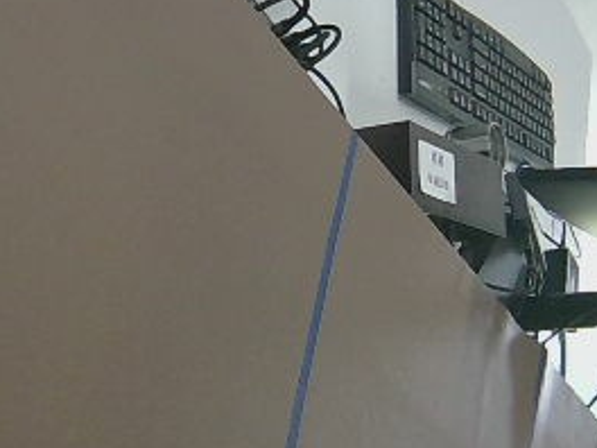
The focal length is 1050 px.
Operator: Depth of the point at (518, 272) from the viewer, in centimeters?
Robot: 123.5 centimeters
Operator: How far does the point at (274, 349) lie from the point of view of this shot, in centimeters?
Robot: 67.4 centimeters
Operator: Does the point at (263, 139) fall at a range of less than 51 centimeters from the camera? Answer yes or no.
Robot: no
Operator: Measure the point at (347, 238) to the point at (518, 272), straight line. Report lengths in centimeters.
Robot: 51.8 centimeters
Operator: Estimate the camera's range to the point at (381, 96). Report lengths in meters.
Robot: 1.072 meters
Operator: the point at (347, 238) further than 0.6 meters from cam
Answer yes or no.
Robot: yes
